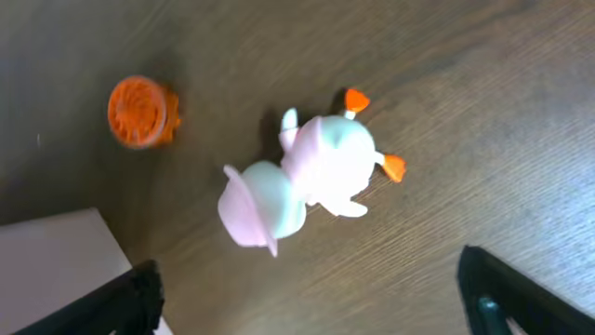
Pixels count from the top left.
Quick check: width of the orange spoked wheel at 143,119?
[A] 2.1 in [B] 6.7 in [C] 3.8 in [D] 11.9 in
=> [A]
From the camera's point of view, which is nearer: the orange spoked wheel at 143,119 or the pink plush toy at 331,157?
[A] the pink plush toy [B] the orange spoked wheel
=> [A]
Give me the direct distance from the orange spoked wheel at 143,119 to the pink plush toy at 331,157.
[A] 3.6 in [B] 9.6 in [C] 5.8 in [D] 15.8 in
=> [C]
